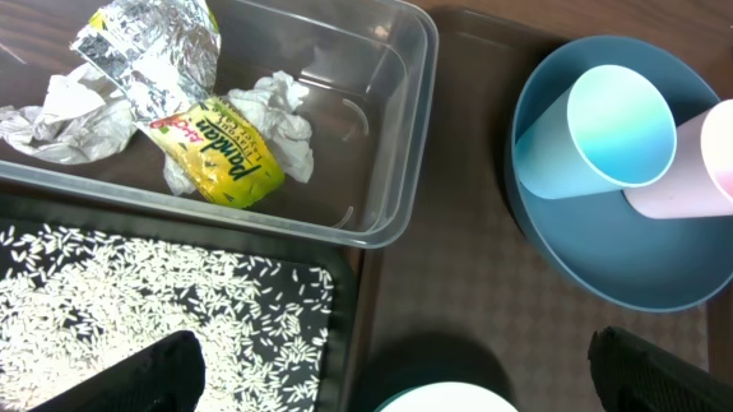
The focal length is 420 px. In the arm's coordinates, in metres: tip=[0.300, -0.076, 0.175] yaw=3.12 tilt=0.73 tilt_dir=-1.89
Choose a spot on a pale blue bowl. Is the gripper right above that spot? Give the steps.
Pale blue bowl: pixel (655, 265)
Going straight down, the gripper lands at: (322, 320)
Error right in the image ≈ 0.251 m
Error up in the image ≈ 0.039 m
Image right, in the arm's axes = (cos(yaw), sin(yaw)) = (cos(3.12), sin(3.12)) = (-1.000, 0.022)
Image up, in the arm's axes = (-sin(yaw), cos(yaw)) = (-0.022, -1.000)
Move = error right × image right + error up × image up = 0.251 × (-1.000, 0.022) + 0.039 × (-0.022, -1.000) = (-0.252, -0.033) m
New position = tip + move = (0.300, -0.076) + (-0.252, -0.033) = (0.048, -0.109) m
Distance to move = √((-0.252)² + (-0.033)²) = 0.254 m
Lined up (within 0.02 m)? 0.254 ≥ 0.02, so no
